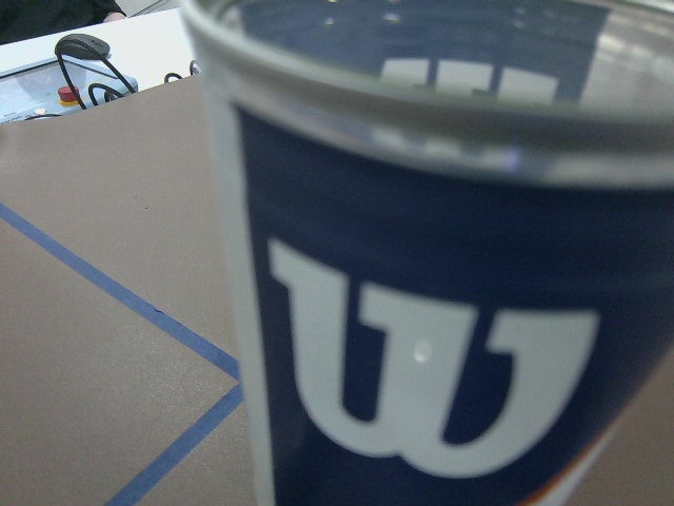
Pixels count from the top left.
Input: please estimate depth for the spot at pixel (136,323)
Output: 29.9 centimeters.
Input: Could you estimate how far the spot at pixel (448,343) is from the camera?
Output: 12.0 centimeters.
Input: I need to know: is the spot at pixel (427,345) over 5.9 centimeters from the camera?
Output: Yep.
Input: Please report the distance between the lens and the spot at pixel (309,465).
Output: 13.2 centimeters.
